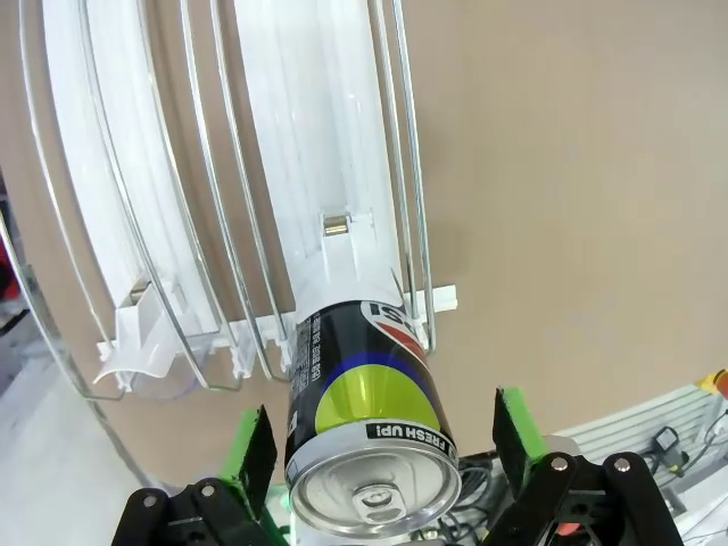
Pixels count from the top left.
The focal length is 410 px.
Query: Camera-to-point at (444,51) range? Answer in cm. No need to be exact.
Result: 19 centimeters
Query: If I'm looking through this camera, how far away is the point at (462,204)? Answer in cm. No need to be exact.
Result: 24 centimeters
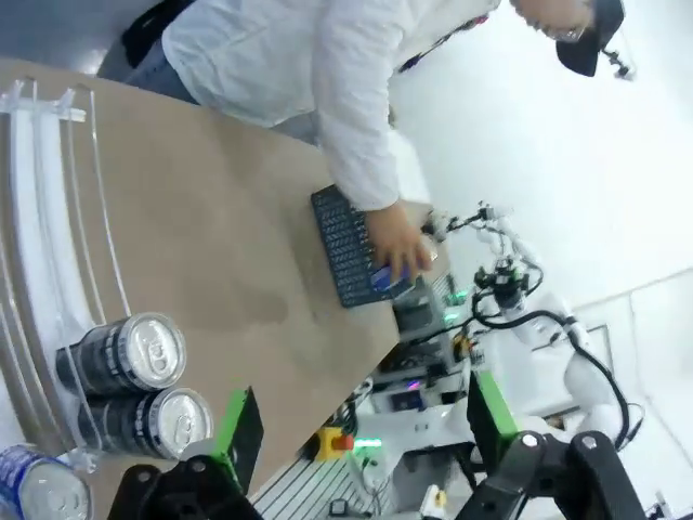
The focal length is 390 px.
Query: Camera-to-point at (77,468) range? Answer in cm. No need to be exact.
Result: 27 centimeters
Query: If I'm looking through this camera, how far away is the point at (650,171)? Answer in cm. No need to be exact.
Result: 315 centimeters
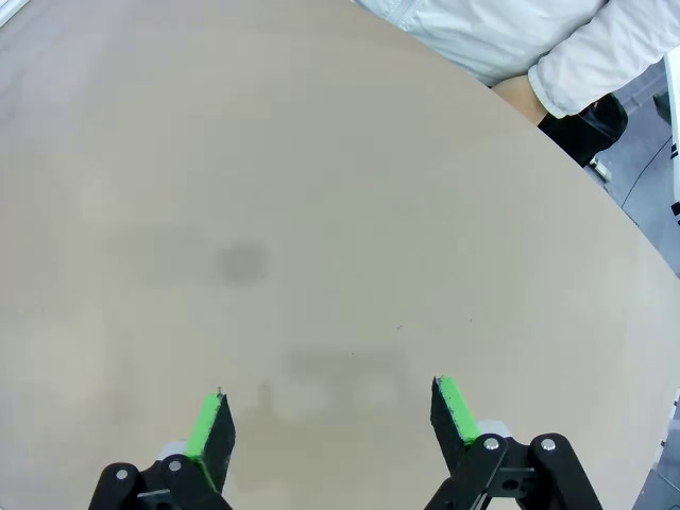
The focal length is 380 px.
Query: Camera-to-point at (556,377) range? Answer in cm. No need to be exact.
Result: 29 centimeters
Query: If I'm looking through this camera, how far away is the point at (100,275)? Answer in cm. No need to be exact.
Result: 24 centimeters
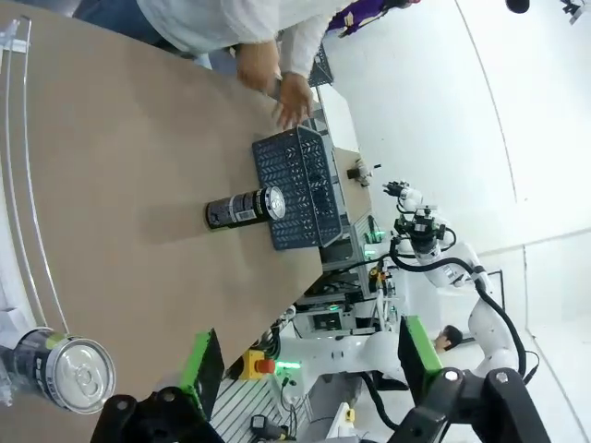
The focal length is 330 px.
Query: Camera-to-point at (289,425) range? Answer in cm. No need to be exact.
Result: 96 centimeters
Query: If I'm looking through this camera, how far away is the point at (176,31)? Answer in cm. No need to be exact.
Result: 60 centimeters
